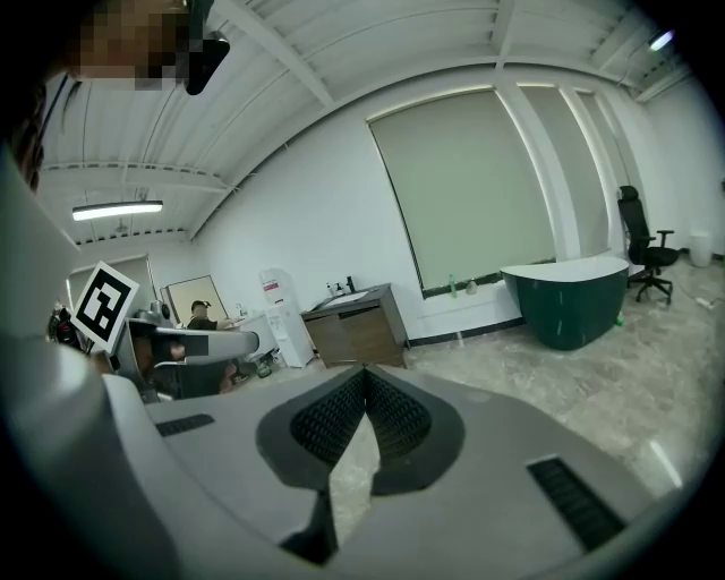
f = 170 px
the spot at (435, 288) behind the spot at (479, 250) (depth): 1 foot
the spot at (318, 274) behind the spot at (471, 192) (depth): 2 feet
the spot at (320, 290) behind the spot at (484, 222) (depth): 2 feet
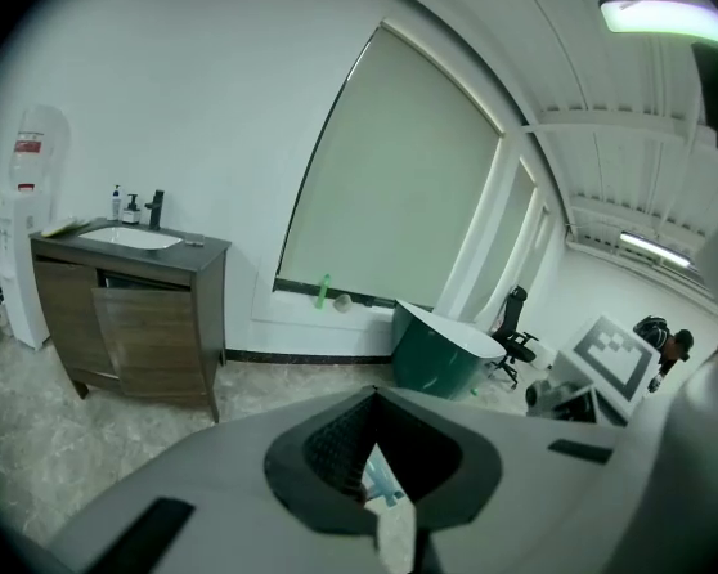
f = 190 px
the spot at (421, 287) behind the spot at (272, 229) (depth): 3 feet
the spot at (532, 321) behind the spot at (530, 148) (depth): 5 feet
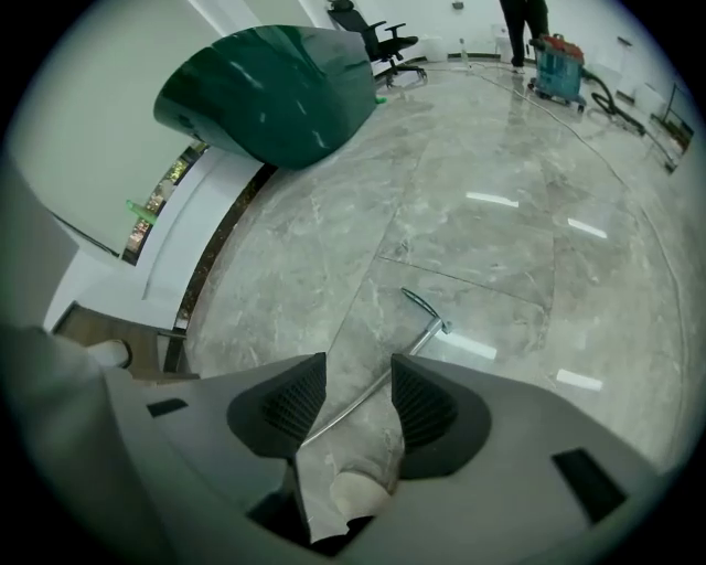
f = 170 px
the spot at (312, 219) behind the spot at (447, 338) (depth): 1 foot
